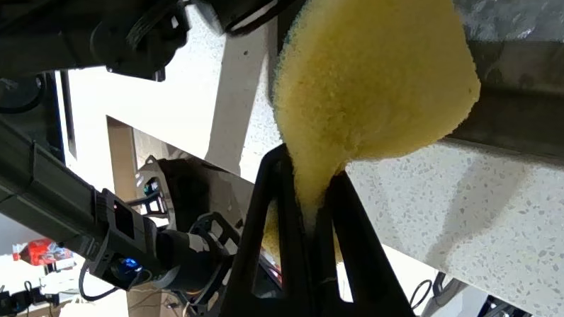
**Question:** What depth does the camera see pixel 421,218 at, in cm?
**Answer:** 36.2

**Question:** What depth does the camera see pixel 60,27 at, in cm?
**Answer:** 34.2

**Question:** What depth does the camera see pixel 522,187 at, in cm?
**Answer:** 29.7

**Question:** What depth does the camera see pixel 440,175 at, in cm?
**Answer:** 34.4

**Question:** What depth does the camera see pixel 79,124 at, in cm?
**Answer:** 145.3

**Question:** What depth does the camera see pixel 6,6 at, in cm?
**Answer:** 35.1

